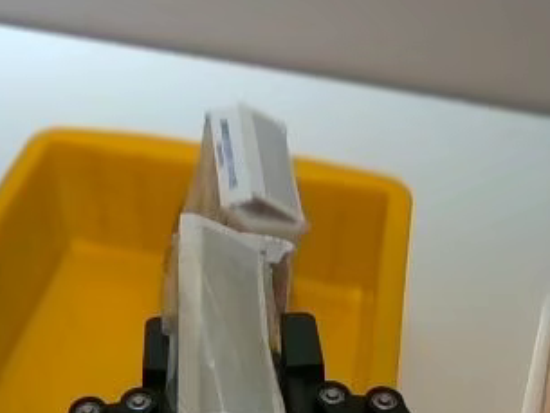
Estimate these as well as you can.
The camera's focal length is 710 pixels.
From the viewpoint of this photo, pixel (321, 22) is 494mm away.
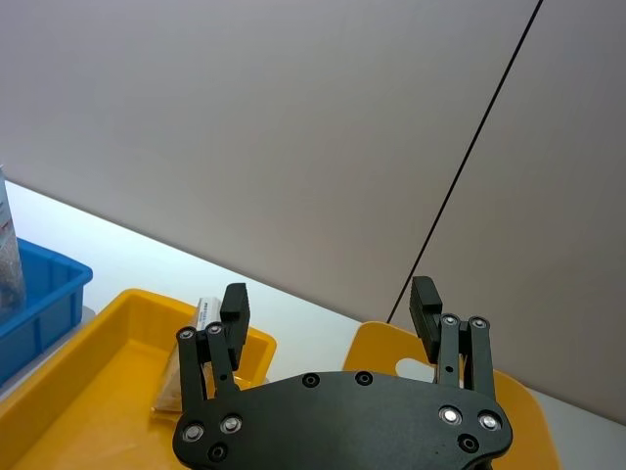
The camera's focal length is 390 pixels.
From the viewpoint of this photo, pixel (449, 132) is 467mm away.
